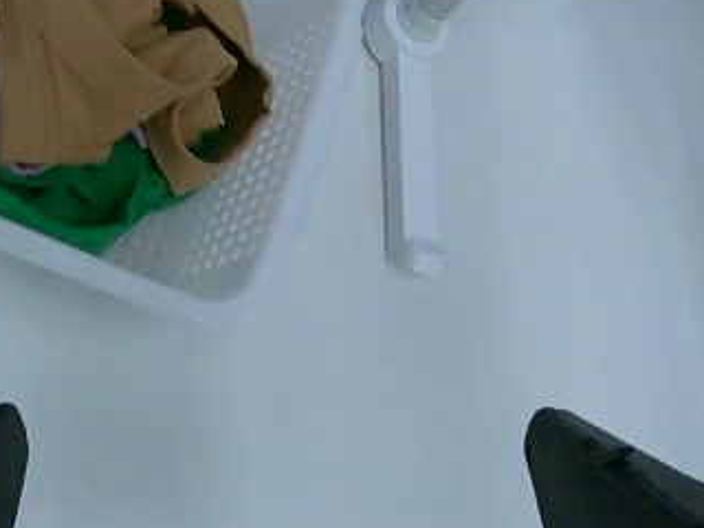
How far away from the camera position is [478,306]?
0.60 meters

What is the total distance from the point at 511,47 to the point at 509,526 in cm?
36.9

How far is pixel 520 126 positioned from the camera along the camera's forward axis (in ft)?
2.20

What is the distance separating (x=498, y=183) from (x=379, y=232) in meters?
0.12

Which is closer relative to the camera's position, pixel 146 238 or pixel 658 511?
pixel 658 511

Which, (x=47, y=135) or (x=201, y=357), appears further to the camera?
(x=201, y=357)

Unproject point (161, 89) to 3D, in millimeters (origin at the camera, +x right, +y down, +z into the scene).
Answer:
(-84, -77, 377)

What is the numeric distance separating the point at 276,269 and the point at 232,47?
0.13 m

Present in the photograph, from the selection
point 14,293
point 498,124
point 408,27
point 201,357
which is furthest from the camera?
point 498,124

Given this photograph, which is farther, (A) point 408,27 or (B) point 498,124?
(B) point 498,124

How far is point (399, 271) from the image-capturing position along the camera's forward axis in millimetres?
577

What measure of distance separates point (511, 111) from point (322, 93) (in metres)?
0.25

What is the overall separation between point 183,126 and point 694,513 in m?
0.37

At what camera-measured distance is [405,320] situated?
0.57m

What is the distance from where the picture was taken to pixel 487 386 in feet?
1.91

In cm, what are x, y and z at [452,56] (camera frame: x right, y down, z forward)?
(7.4, -15.6, 66.3)

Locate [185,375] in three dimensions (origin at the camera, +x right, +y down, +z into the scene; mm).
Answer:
(-96, 64, 486)

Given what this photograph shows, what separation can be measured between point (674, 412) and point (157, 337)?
0.40 m

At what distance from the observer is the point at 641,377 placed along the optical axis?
649mm

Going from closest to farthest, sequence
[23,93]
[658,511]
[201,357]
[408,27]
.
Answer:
[658,511] < [23,93] < [201,357] < [408,27]

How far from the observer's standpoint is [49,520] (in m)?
0.43

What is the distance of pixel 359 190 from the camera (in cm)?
58.4

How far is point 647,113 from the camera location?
0.75 meters
